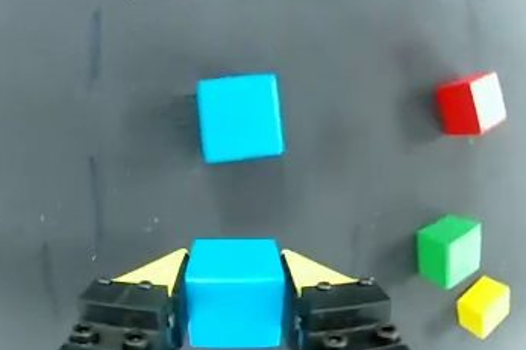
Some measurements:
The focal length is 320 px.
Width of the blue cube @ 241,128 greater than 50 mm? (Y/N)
N
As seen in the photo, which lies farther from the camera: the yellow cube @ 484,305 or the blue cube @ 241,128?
I think the yellow cube.
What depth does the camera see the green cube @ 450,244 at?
13.2 cm, roughly.
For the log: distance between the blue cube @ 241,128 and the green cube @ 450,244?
Around 12.7 cm.
